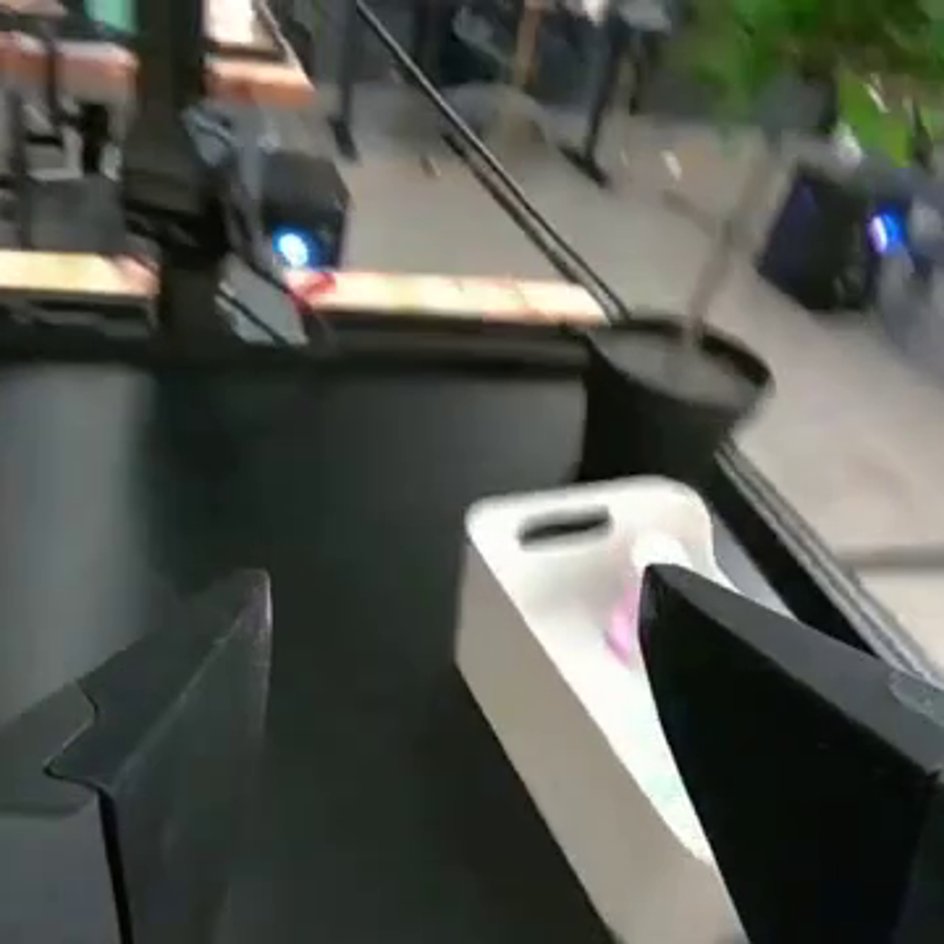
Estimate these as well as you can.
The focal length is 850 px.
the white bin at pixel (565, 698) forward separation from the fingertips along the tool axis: 18 centimeters
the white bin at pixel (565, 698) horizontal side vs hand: right
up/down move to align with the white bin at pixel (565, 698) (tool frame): 15 centimeters down
